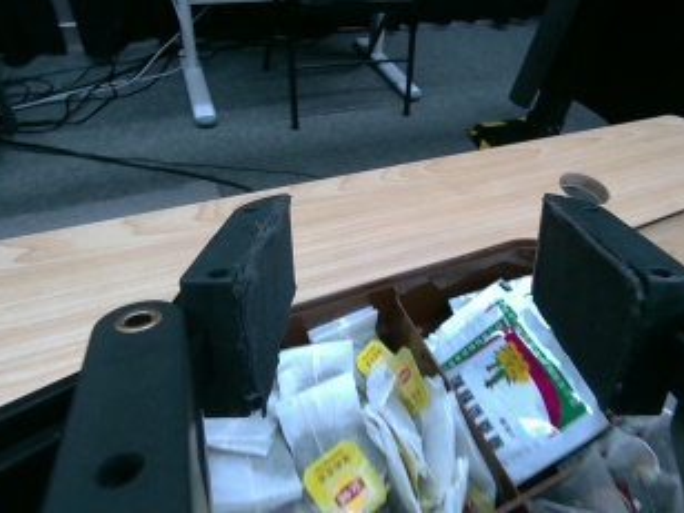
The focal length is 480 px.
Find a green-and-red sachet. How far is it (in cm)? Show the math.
Position in the image: (511, 380)
Edges: (471, 298), (560, 457)
Span in the image = sqrt((560 - 471)^2 + (457 - 298)^2) = 182 px
Real span: about 10.3 cm
Depth = focal length * real span / span in the image = 480 * 10.3 / 182 = 27.2 cm
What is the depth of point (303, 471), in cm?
21.8
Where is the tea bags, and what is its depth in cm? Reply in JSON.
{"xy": [340, 447], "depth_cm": 21.8}
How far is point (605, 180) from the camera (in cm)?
48.6
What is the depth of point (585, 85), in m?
1.392
